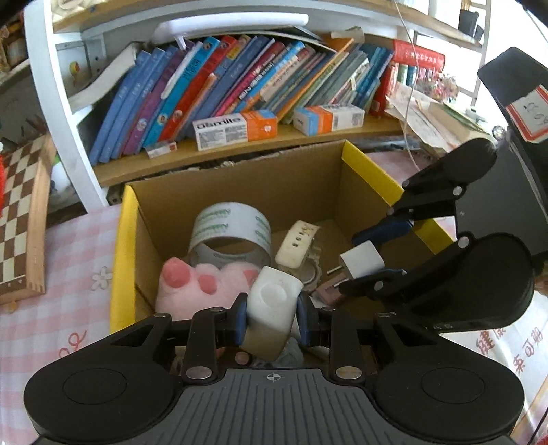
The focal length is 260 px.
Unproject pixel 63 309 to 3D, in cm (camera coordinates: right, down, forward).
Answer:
(-27.1, 9.4, 23.4)

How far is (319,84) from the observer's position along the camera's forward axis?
44.0cm

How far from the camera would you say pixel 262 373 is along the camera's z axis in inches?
2.37

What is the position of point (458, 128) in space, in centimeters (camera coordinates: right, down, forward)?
(35.2, -20.6, 36.6)

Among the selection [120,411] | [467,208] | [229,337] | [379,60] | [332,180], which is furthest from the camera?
[379,60]

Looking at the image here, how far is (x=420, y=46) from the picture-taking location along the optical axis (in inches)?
17.55

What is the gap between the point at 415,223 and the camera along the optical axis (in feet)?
0.62

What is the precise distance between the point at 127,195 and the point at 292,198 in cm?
17.6

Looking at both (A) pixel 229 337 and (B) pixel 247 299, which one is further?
(B) pixel 247 299

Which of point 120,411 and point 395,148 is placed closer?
point 120,411

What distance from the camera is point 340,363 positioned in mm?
63

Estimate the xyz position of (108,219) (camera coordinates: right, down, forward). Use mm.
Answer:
(-267, -26, 347)

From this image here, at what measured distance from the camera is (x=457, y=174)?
5.26 inches

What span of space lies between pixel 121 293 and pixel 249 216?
0.13 m

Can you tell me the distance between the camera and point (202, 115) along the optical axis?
41.4 cm

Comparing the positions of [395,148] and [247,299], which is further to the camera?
[395,148]

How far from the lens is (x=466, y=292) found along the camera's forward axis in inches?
3.65

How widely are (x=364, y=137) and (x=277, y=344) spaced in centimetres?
47.7

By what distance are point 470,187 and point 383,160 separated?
0.38m

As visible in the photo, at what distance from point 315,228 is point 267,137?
275 millimetres

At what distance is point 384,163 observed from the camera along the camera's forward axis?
46.1cm

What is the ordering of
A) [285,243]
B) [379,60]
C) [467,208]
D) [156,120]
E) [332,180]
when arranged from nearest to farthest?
[467,208], [285,243], [332,180], [156,120], [379,60]

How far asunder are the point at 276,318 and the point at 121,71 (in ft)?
1.31
